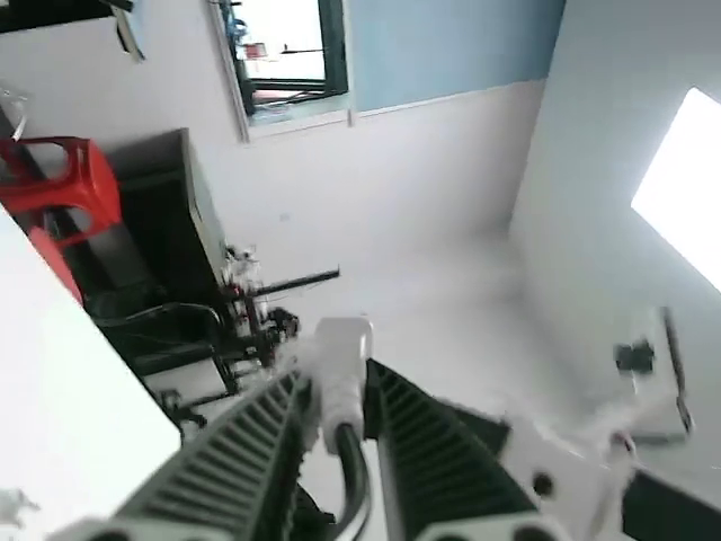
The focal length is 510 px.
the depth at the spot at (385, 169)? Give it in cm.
270.5
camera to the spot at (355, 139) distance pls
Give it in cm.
249.2
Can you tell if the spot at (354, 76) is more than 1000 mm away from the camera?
Yes
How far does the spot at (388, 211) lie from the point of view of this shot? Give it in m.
2.955
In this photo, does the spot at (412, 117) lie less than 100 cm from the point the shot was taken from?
No
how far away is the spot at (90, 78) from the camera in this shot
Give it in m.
1.849
